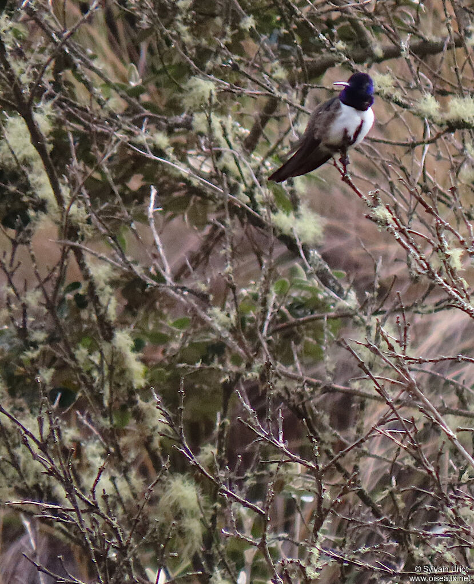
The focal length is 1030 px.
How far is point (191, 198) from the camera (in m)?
0.686
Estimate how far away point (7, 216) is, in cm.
63.0
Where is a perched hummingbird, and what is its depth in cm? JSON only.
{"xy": [333, 128], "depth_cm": 52.4}
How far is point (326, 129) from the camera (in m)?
0.528
